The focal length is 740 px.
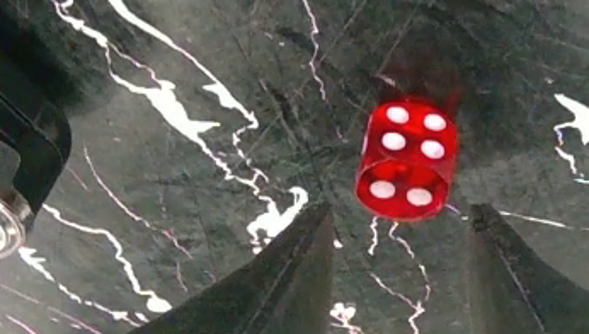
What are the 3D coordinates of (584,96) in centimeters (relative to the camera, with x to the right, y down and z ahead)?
(5.7, -1.4, 13.7)

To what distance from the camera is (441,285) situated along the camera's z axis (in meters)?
0.190

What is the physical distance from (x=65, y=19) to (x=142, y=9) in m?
0.016

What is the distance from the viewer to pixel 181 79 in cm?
15.4

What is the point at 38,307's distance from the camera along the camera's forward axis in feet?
0.765

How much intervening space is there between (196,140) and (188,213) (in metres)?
0.027

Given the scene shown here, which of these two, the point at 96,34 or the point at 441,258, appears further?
the point at 441,258

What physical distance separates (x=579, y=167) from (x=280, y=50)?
0.222 feet

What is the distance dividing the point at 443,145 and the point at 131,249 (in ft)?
0.317

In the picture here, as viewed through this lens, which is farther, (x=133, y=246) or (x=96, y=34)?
(x=133, y=246)

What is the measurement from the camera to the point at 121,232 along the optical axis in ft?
0.649

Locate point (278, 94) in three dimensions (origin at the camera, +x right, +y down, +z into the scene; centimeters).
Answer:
(-0.3, -1.5, 15.2)

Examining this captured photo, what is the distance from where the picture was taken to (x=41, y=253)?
211 millimetres

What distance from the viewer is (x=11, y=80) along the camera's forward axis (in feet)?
0.481

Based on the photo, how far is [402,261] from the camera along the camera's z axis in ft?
0.610

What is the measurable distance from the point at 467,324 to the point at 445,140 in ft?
0.258

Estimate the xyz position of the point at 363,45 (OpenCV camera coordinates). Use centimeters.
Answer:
(1.3, -2.3, 13.9)

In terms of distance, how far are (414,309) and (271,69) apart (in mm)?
87

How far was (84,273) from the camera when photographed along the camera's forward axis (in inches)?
8.48

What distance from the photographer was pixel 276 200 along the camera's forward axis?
0.582ft
